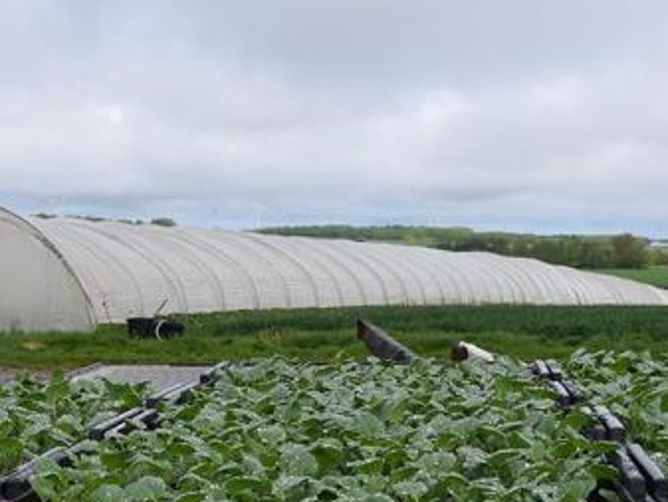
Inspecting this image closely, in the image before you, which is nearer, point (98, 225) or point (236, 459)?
point (236, 459)

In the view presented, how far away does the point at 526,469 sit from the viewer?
11.8ft

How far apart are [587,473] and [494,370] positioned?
11.1 ft

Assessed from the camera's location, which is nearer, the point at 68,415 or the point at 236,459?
the point at 236,459

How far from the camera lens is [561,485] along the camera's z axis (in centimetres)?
327

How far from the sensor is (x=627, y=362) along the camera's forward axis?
24.4 ft

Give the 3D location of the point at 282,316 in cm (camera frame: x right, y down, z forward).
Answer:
(-89, 114, 2107)

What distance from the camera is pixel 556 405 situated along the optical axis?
18.2ft

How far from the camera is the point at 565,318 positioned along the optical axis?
70.2 ft

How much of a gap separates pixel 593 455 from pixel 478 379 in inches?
100

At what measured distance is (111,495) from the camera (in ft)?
10.7

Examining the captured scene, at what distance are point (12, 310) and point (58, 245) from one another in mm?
1318

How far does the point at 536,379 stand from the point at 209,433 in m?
2.67

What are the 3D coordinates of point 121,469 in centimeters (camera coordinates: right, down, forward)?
(-70, 71, 394)

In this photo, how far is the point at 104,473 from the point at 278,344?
1217 cm

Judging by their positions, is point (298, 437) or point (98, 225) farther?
point (98, 225)

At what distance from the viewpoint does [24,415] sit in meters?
5.15

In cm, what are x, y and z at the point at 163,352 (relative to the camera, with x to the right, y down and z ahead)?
(-211, 126, 1499)

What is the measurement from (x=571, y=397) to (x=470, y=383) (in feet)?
1.78

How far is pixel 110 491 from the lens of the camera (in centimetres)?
325

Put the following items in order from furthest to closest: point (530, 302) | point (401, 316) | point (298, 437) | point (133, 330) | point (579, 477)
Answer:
point (530, 302) → point (401, 316) → point (133, 330) → point (298, 437) → point (579, 477)

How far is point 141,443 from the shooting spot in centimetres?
435

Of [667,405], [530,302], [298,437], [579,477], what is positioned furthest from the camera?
[530,302]
